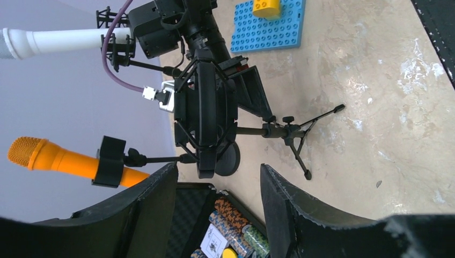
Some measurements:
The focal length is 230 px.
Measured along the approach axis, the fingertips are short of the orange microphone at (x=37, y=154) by 11.5cm.
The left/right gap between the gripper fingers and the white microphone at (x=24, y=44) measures 31.6cm left.
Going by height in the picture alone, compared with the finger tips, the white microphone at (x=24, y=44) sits higher.
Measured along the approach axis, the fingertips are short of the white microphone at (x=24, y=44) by 26.0cm.
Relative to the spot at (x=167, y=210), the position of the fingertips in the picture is higher.
